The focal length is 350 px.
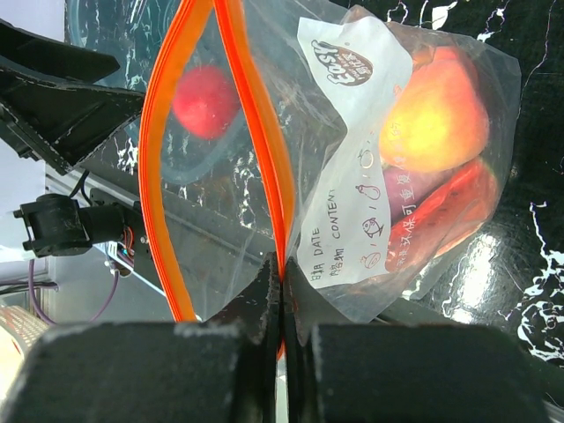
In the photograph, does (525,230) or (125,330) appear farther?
(525,230)

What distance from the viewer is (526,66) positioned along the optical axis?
10.39 inches

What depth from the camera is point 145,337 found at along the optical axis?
0.033m

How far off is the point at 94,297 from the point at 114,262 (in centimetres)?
12.2

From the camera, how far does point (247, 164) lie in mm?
433

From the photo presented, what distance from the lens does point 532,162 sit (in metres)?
0.269

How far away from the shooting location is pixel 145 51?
1.698ft

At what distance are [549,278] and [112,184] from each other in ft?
2.083

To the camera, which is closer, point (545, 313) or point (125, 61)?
point (545, 313)

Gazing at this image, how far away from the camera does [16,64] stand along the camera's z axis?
0.211 m

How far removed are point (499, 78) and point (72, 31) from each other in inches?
27.88

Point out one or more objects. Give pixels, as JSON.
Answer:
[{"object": "zip strip", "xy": [272, 176]}, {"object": "bag", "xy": [423, 220]}, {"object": "white label", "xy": [352, 176]}, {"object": "orange-peach fruit", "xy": [435, 118]}]

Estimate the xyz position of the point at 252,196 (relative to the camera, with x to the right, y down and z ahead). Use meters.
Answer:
(-0.041, -0.024, 0.434)

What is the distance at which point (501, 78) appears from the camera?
0.272 m

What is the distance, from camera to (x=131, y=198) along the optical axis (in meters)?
0.582

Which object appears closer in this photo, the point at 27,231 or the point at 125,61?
the point at 27,231

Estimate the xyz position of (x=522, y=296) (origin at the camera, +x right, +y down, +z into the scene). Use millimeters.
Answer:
(197, 68, 284)

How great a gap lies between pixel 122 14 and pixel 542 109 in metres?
0.584
